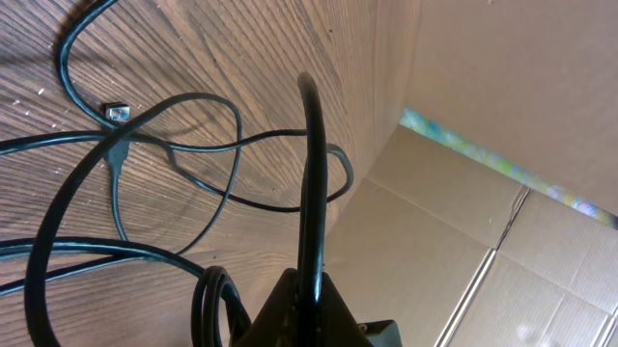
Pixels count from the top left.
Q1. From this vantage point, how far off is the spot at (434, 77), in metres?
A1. 0.759 metres

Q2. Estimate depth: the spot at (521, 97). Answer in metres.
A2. 0.648 metres

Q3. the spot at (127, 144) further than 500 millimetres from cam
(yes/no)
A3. No

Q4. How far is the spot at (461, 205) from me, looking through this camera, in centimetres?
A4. 93.4 centimetres

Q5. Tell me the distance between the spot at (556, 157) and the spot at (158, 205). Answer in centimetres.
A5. 88.1 centimetres

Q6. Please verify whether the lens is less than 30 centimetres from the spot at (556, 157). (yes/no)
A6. No

